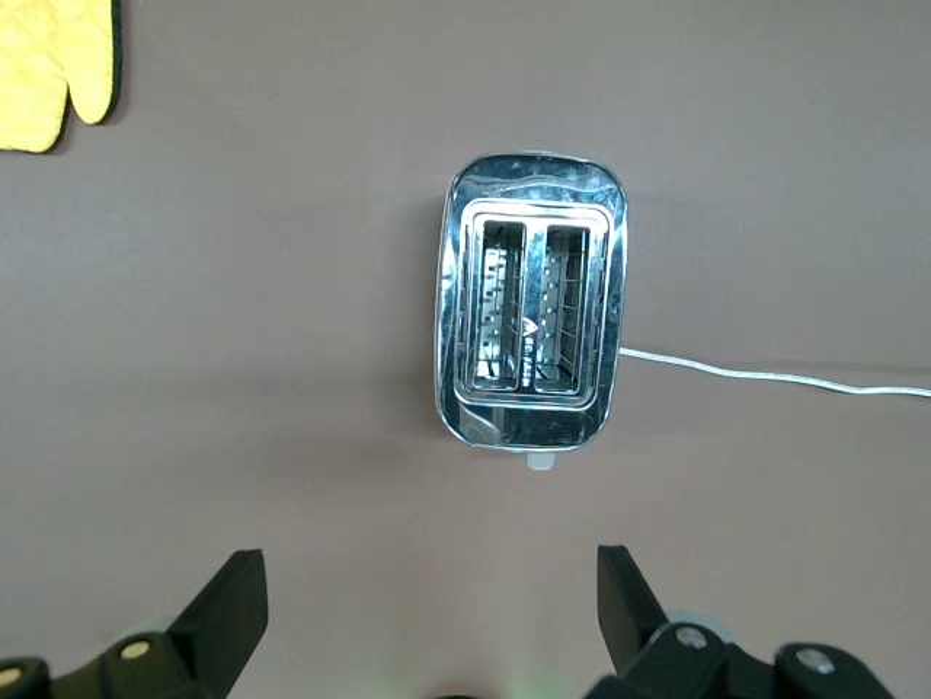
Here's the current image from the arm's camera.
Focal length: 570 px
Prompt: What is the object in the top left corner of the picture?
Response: It is a yellow mitt with dark edging, which looks like an oven mitt.

Prompt: Based on the hand-eye camera, up or down to aim at the toaster at pixel (530,322)?
Response: up

Prompt: Is the toaster at pixel (530,322) left or right of the robot hand?
Response: right

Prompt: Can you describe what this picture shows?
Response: A shiny silver two-slot toaster with a white cord sits on a plain grayish surface, with part of a yellow mitt in the top left corner and black gripper fingers at the bottom.

